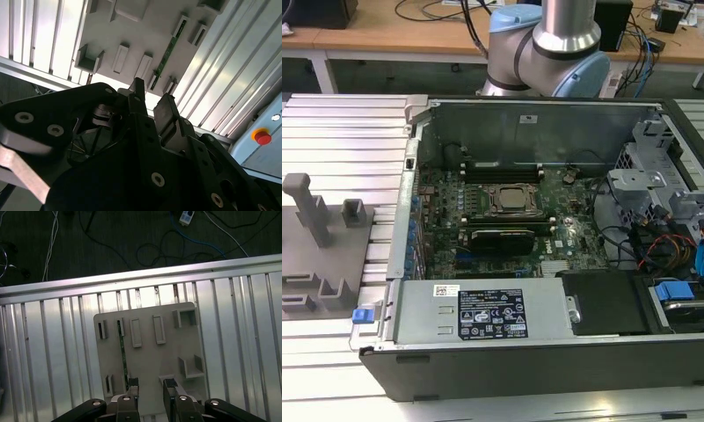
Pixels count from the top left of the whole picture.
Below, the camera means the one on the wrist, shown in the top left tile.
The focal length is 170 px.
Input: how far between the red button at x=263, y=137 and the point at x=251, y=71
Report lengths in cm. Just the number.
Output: 14.2
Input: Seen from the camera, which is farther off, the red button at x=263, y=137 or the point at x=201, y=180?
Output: red button at x=263, y=137
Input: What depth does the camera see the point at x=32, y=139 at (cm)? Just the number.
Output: 6.1
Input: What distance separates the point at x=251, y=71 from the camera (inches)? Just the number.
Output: 13.8
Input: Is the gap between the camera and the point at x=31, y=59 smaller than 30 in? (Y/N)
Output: Y
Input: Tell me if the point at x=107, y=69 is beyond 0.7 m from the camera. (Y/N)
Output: N
